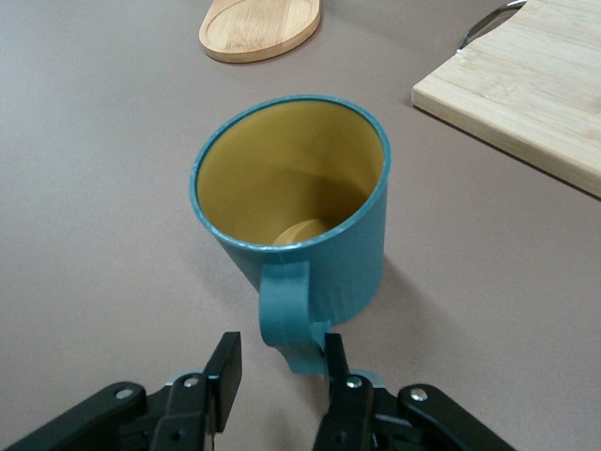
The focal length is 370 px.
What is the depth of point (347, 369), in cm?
12.9
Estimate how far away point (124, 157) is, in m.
0.322
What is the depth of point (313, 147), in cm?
18.3
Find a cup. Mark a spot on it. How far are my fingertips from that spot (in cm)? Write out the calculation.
Where the fingertips would meet: pixel (280, 367), depth ~ 16.4 cm
Cup: pixel (300, 189), depth ~ 20.6 cm
Ahead = object depth - fingertip depth = 20.6 - 16.4 = 4.2 cm
Right of the fingertips ~ 0.9 cm
Down from the fingertips ~ -8.5 cm
Distance = sqrt(ahead**2 + right**2 + down**2) = sqrt(4.2**2 + 0.9**2 + (-8.5)**2) = 9.5 cm
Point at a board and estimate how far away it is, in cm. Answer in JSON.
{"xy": [536, 85], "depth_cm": 26.0}
